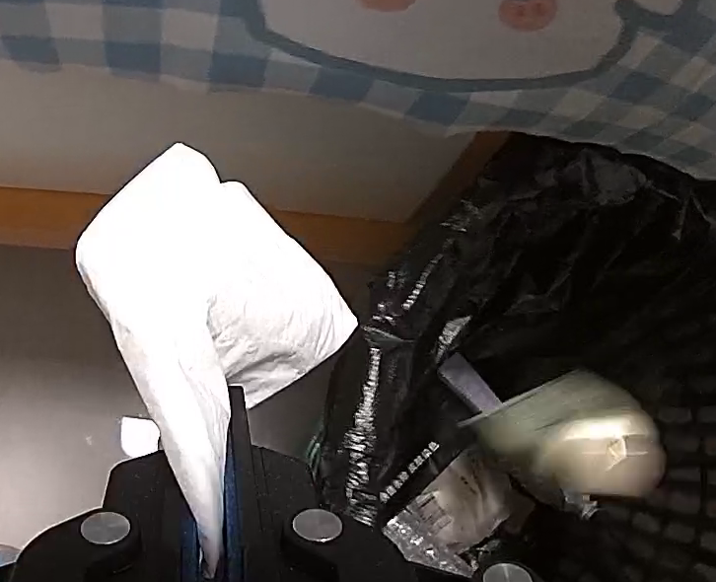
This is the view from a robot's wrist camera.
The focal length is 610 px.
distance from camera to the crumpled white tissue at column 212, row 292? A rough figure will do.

4 inches

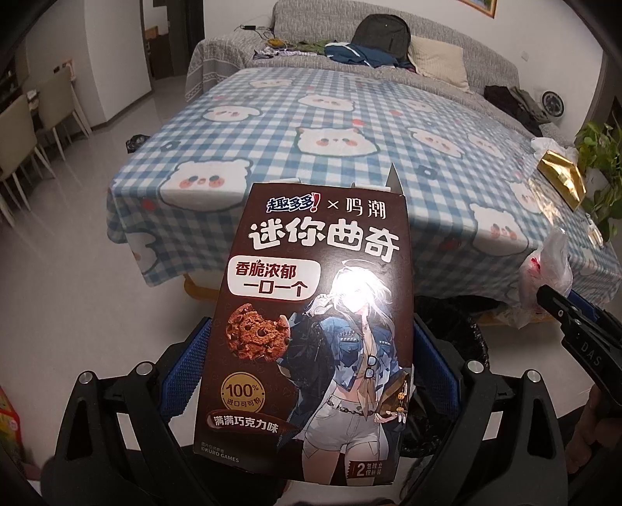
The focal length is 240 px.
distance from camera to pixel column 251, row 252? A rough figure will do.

4 inches

